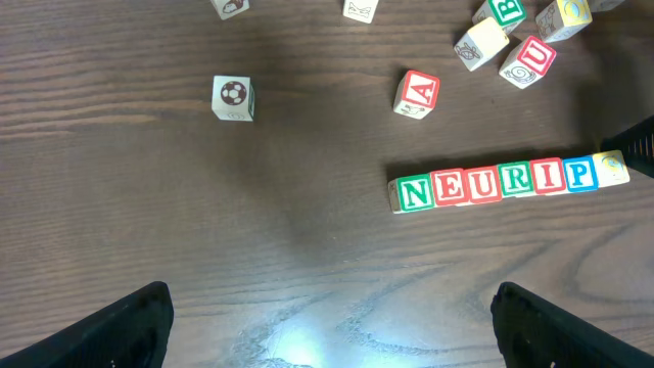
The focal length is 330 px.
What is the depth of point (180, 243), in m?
0.286
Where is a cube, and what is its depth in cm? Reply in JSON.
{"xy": [418, 94], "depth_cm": 28.4}
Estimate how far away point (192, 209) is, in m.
0.290
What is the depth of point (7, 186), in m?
0.281
